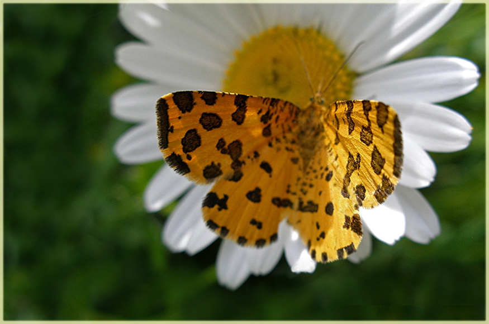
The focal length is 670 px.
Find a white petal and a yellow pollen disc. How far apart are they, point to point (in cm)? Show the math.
White petal: at (419, 81), depth ≈ 8.5 cm
Yellow pollen disc: at (288, 67), depth ≈ 9.4 cm
Difference across the image ≈ 1.6 cm
Depth difference = 9.4 − 8.5 = 0.9 cm
Straight-line distance = √(difference across the image² + depth difference²) = √(1.6² + 0.9²) = 1.8 cm
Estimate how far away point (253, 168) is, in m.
0.081
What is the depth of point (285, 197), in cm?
8.3
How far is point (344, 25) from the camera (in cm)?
9.2
